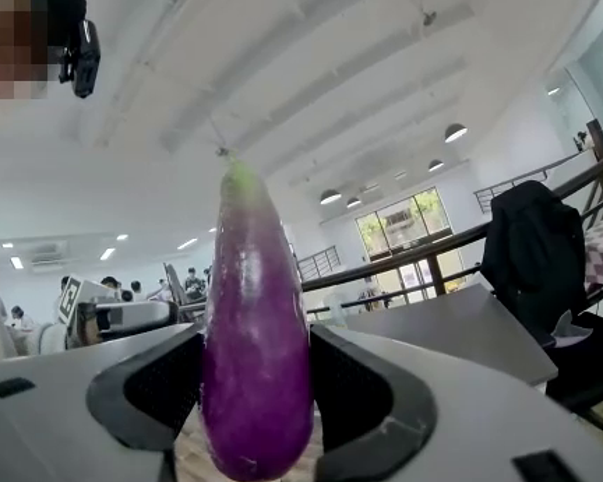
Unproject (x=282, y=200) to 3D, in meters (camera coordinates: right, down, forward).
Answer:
(-0.549, -1.219, 6.254)

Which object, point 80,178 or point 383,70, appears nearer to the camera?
point 80,178

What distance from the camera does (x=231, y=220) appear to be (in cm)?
9.5

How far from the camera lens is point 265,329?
0.248 ft

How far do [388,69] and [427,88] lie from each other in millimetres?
1448

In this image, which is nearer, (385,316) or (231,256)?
(231,256)

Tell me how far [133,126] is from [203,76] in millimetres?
1221

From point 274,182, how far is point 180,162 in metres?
3.03

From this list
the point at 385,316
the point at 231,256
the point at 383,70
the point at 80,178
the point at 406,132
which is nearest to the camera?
the point at 231,256

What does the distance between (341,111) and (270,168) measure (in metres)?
2.24

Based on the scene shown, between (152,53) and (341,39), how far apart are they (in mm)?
2513

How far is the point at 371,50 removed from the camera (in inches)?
105.60

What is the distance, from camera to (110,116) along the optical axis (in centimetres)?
158.9

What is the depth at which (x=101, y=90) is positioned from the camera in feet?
4.11

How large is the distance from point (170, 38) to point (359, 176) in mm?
6562

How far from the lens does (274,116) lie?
11.821 ft

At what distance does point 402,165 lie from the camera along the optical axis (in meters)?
6.67

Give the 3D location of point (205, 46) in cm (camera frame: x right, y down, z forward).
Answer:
(-98.0, -219.2, 164.8)

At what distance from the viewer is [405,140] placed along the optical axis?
5.79 metres

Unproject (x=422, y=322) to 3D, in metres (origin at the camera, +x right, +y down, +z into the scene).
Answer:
(0.569, 0.376, 0.927)

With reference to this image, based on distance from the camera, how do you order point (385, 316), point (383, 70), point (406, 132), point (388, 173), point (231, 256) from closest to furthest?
1. point (231, 256)
2. point (385, 316)
3. point (383, 70)
4. point (406, 132)
5. point (388, 173)

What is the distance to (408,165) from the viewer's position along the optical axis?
6623mm

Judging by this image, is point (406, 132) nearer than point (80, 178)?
No
